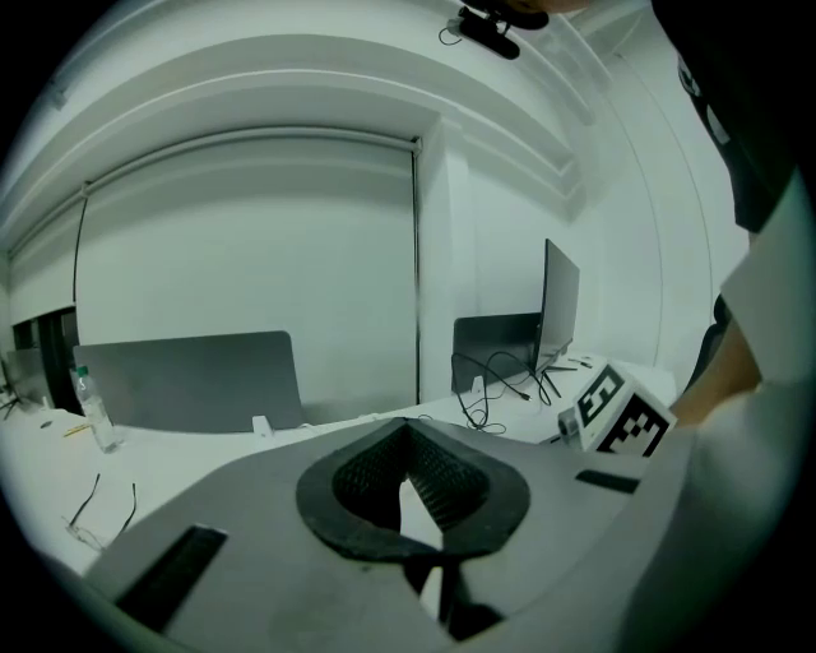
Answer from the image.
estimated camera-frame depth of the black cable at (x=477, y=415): 0.474 m.
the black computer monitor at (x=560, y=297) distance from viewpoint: 0.515 m.
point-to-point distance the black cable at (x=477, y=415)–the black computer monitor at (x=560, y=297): 0.450 m.
